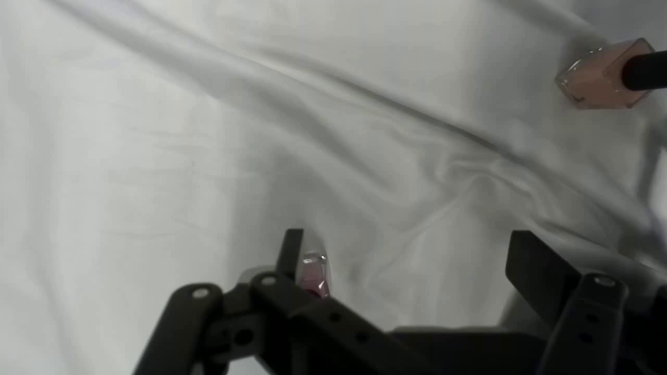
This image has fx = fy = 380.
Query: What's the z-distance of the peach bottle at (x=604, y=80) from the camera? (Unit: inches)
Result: 7.9 inches
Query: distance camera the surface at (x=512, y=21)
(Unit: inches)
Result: 9.1 inches
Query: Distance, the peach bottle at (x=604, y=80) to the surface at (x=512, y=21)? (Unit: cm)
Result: 6.4 centimetres
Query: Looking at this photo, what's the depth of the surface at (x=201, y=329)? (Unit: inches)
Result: 3.7 inches
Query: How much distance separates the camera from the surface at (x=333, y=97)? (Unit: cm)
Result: 23.6 centimetres
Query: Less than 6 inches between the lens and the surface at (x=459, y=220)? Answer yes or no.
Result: No
